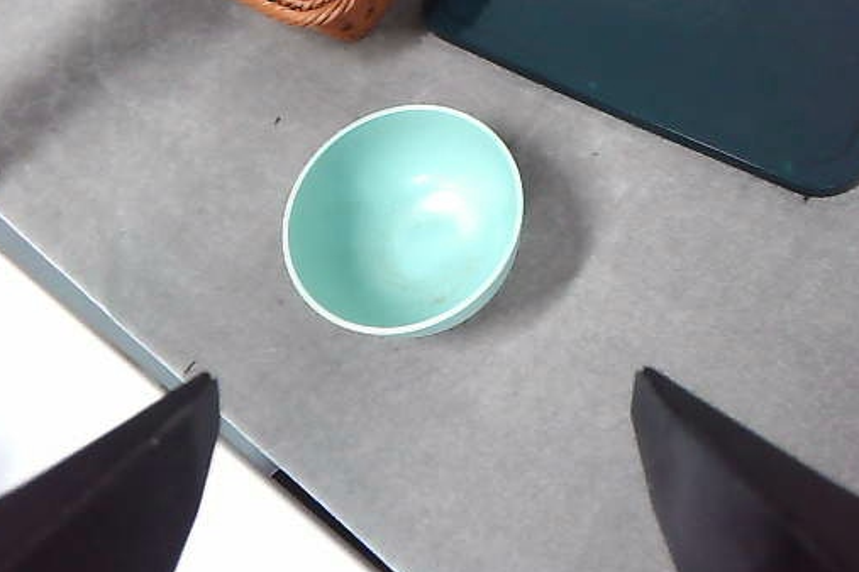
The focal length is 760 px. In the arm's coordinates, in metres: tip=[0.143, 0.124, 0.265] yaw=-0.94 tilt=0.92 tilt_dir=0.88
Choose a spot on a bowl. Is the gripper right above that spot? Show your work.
Bowl: at (402, 220)
Spot straight below the gripper: (598, 548)
Gap right in the image ~ -0.086 m
Gap up in the image ~ 0.165 m
Image right, in the arm's axes = (cos(yaw), sin(yaw)) = (cos(-0.94), sin(-0.94)) = (0.590, -0.808)
Image up, in the arm's axes = (-sin(yaw), cos(yaw)) = (0.808, 0.590)
Move = gap right * image right + gap up * image up = -0.086 * (0.590, -0.808) + 0.165 * (0.808, 0.590) = (0.083, 0.167) m
New position = tip + move = (0.143, 0.124) + (0.083, 0.167) = (0.226, 0.291) m
Distance to move = sqrt(0.083**2 + 0.167**2) = 0.186 m
Lined up (within 0.02 m)? 0.186 >= 0.02, so no
